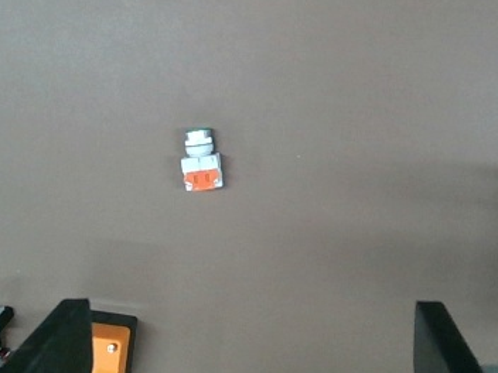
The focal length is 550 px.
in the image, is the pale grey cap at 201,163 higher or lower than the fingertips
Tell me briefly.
The pale grey cap at 201,163 is higher in the image.
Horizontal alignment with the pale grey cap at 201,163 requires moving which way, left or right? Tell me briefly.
Looks like left.
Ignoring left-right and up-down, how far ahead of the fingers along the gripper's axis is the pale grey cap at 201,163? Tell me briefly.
15.4 in forward.
